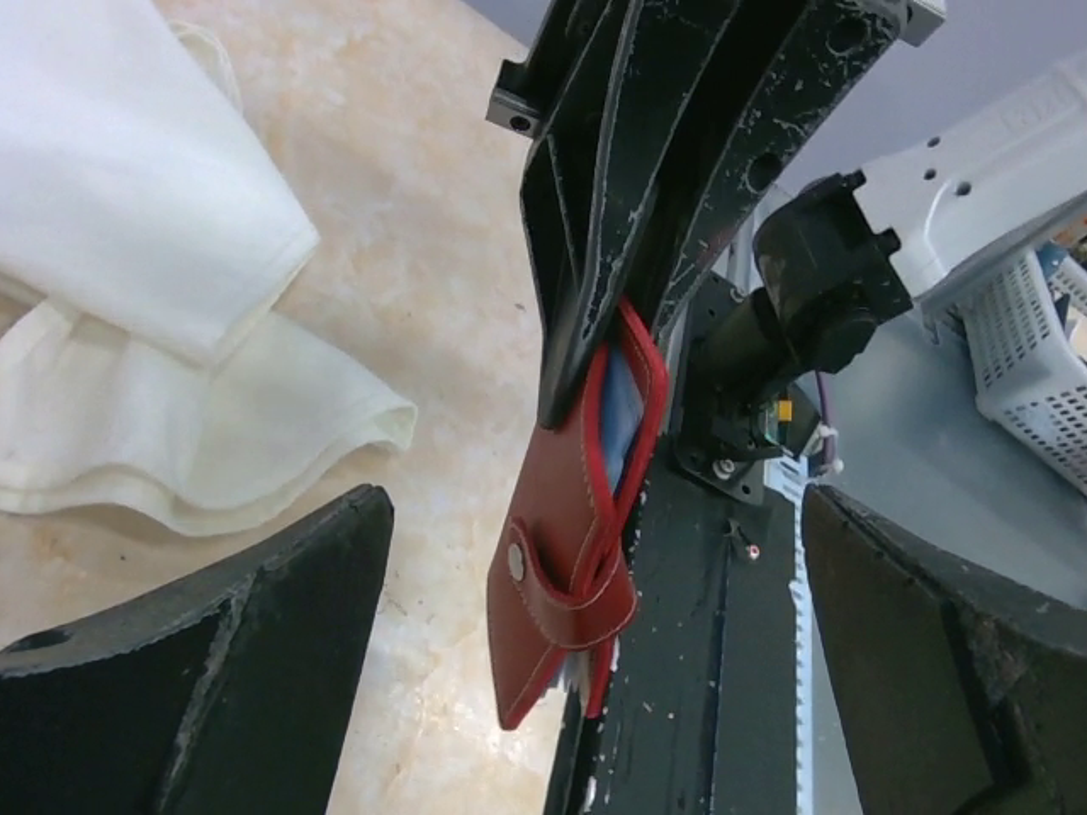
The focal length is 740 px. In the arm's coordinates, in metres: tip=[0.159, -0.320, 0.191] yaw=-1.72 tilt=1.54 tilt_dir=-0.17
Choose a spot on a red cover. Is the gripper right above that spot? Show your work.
Red cover: at (557, 581)
Spot straight below the gripper: (355, 719)
Gap right in the picture ≈ 0.009 m
Gap up in the picture ≈ -0.002 m
Picture right, in the arm's axes = (cos(yaw), sin(yaw)) = (cos(-1.72), sin(-1.72)) = (-0.149, -0.989)
Picture up, in the arm's axes = (-sin(yaw), cos(yaw)) = (0.989, -0.149)
Move = gap right × picture right + gap up × picture up = 0.009 × (-0.149, -0.989) + (-0.002) × (0.989, -0.149) = (-0.003, -0.009) m
New position = tip + move = (0.159, -0.320) + (-0.003, -0.009) = (0.156, -0.329) m
Distance to move = √((-0.003)² + (-0.009)²) = 0.009 m
Lined up (within 0.02 m)? 0.009 < 0.02, so yes
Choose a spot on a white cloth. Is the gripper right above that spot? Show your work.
White cloth: at (68, 170)
Spot straight below the gripper: (355, 719)
Gap right in the picture ≈ -0.163 m
Gap up in the picture ≈ 0.176 m
Picture right, in the arm's axes = (cos(yaw), sin(yaw)) = (cos(-1.72), sin(-1.72)) = (-0.149, -0.989)
Picture up, in the arm's axes = (-sin(yaw), cos(yaw)) = (0.989, -0.149)
Move = gap right × picture right + gap up × picture up = -0.163 × (-0.149, -0.989) + 0.176 × (0.989, -0.149) = (0.198, 0.135) m
New position = tip + move = (0.159, -0.320) + (0.198, 0.135) = (0.357, -0.185) m
Distance to move = √(0.198² + 0.135²) = 0.240 m
Lined up (within 0.02 m)? 0.240 ≥ 0.02, so no
